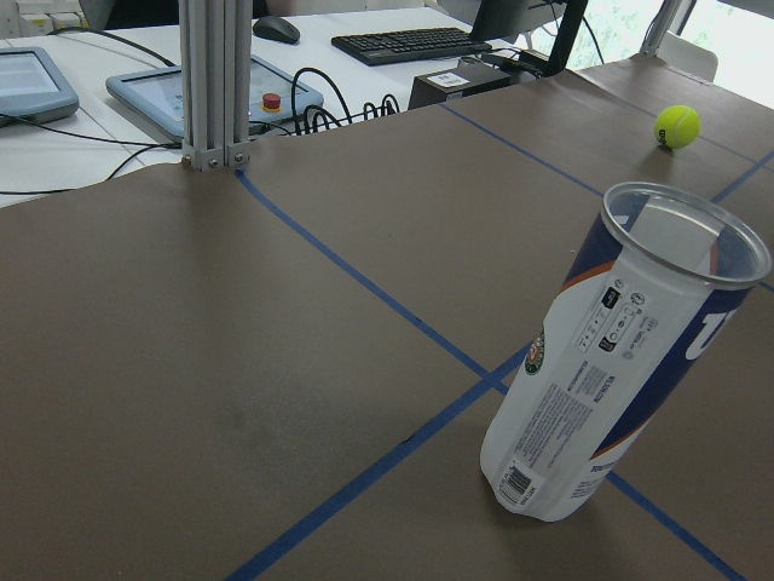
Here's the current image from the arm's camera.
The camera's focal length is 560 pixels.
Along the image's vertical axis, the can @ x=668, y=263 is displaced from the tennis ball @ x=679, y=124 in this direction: down.
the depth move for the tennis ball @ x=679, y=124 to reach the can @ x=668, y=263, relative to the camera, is closer
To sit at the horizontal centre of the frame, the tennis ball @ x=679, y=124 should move left.
